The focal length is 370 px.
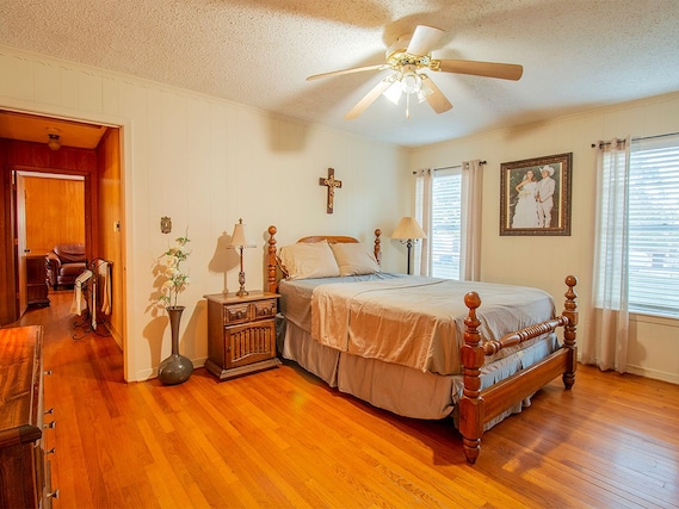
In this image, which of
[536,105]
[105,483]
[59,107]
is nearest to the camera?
[105,483]

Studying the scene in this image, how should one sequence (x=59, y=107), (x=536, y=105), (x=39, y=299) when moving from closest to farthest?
(x=59, y=107) < (x=536, y=105) < (x=39, y=299)

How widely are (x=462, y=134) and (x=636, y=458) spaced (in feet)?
11.8

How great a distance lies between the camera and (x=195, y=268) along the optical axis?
3.45 m

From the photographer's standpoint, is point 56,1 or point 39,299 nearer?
point 56,1

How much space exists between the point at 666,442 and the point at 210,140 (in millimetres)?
4128

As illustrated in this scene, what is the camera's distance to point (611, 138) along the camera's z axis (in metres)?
3.48

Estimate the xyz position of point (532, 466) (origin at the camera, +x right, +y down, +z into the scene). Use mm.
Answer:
(1070, 1175, 2019)

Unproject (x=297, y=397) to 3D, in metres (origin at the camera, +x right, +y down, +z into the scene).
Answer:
(-0.33, 1.13, 2.89)

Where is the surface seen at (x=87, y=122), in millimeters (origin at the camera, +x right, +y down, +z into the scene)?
(-1964, -1034, 2888)

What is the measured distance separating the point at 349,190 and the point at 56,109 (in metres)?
2.92

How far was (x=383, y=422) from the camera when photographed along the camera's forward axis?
2.53 meters

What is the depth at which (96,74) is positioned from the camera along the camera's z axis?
2.86 m

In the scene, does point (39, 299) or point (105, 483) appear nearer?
point (105, 483)

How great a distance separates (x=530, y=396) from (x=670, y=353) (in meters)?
1.60

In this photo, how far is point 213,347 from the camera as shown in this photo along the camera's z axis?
3.40m

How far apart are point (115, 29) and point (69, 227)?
7.98 m

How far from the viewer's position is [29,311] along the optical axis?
228 inches

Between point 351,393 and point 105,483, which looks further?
point 351,393

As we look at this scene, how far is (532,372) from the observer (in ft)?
8.34

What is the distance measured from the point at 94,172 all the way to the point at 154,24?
13.2ft

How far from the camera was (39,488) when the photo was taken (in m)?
1.02

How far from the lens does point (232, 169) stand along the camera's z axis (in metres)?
3.61
